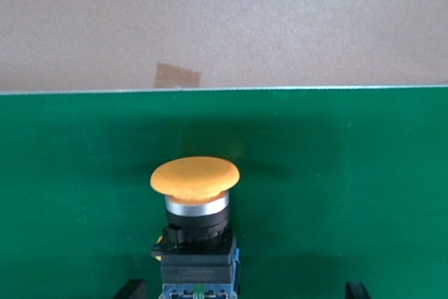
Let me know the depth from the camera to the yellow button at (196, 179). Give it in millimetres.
Approx. 148 mm.
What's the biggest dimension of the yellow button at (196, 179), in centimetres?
Approx. 3.9 cm.
